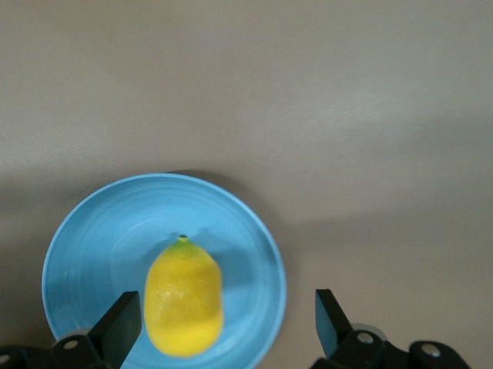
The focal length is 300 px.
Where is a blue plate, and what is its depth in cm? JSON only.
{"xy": [92, 230], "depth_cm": 24.9}
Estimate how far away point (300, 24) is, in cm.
24.9
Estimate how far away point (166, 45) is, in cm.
24.8
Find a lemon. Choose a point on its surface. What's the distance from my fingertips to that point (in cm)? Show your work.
Where the fingertips would meet: pixel (228, 294), depth: about 16.4 cm
Lemon: pixel (184, 300), depth: about 20.9 cm
Forward = object depth - fingertip depth = 20.9 - 16.4 = 4.5 cm
Right of the fingertips: about -3.4 cm
Down from the fingertips: about 2.1 cm
Straight-line distance = sqrt(forward^2 + right^2 + down^2) = sqrt(4.5^2 + (-3.4)^2 + 2.1^2) = 6.0 cm
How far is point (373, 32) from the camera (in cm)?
25.1
